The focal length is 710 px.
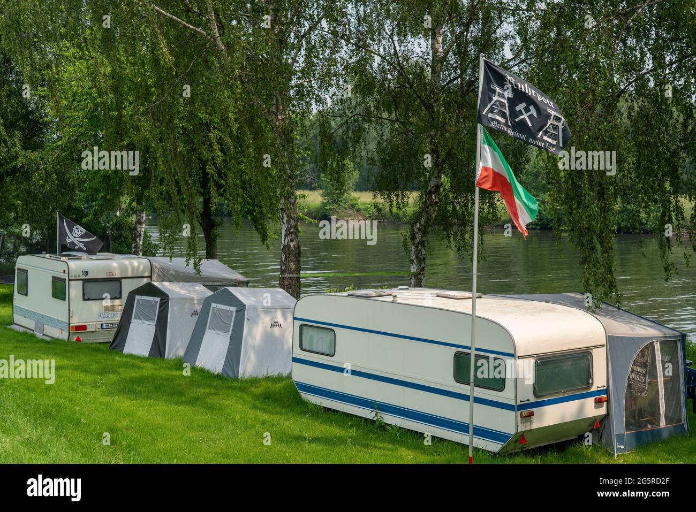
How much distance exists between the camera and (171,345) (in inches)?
722

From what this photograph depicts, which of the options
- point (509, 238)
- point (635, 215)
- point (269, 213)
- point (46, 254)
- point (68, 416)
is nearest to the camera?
point (68, 416)

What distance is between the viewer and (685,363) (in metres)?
11.1

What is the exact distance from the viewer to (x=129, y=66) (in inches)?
646

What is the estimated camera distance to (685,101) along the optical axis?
13.1 metres

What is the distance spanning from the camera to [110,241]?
32.0 m

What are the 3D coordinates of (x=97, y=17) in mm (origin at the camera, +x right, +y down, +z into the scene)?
(-5322, -5055, 15094)

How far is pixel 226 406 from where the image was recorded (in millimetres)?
13023

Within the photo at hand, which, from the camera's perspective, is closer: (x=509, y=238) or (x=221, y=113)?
(x=221, y=113)

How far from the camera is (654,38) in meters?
13.2

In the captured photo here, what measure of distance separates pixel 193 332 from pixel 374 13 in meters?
9.40

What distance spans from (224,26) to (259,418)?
8.57m

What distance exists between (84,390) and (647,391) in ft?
32.9

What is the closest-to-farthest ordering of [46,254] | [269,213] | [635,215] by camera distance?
[635,215] → [269,213] → [46,254]

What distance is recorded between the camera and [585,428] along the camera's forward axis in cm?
1025

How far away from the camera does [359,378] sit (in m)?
11.9

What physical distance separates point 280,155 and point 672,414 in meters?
10.1

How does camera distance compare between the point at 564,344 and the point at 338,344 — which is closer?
the point at 564,344

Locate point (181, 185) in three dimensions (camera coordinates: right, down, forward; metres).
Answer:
(-3.68, -1.55, 15.75)

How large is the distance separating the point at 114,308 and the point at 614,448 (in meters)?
14.7

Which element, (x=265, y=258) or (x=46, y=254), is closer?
(x=46, y=254)

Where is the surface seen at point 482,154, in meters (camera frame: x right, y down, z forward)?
(1.78, -1.35, 9.43)

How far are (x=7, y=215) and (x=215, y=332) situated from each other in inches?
727
